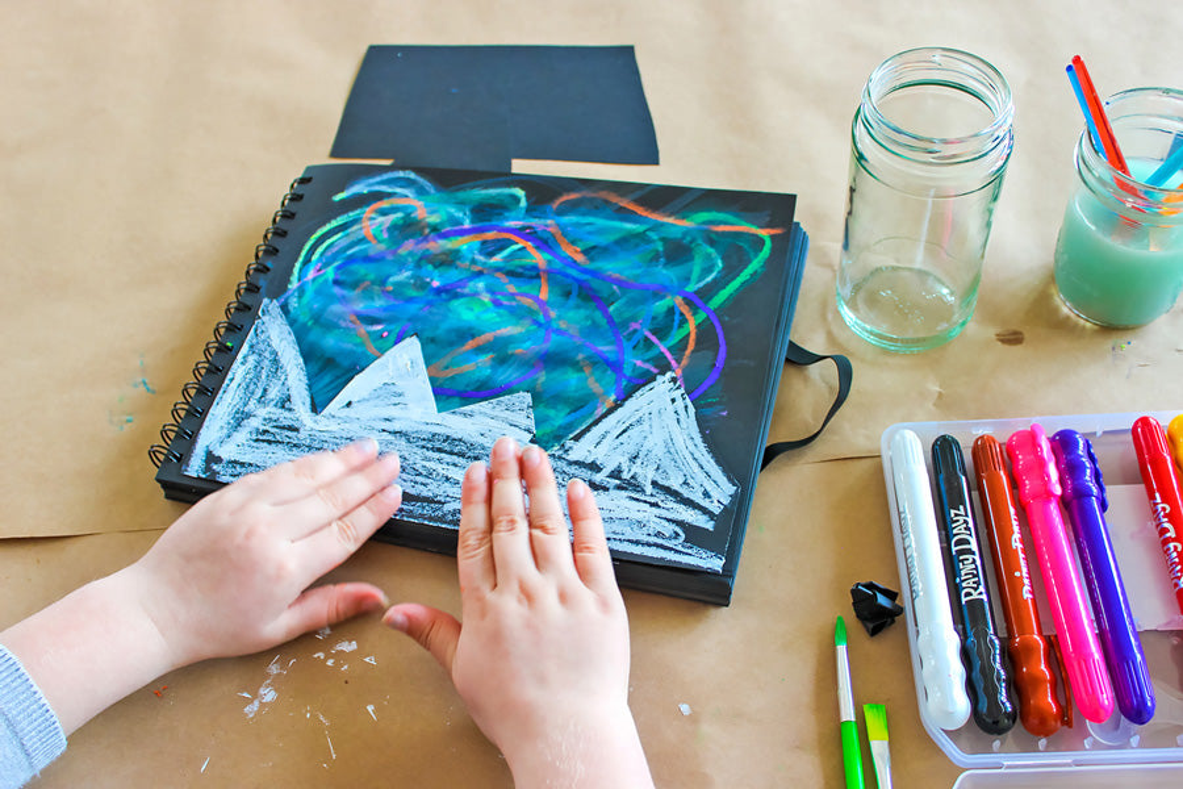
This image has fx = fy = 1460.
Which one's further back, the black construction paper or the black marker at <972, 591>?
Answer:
The black construction paper
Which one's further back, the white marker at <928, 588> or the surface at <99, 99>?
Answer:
The surface at <99, 99>
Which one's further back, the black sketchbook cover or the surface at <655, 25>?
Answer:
The surface at <655, 25>
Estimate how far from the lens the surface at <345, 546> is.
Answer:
About 0.574 m
